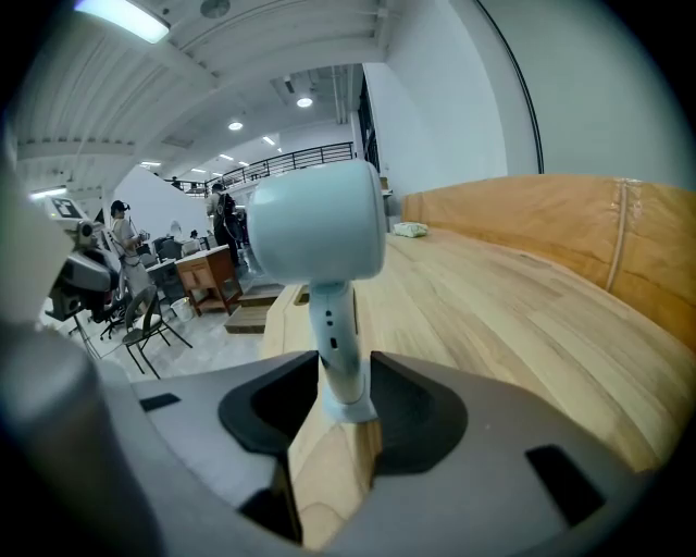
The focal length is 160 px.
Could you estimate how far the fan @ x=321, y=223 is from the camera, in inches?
2.6 in

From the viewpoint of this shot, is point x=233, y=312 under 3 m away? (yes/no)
yes

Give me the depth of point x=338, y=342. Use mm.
94 mm

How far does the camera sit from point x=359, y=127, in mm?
4355 mm

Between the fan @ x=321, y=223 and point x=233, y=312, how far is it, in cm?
222.2 cm

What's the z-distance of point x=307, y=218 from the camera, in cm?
6.6 cm

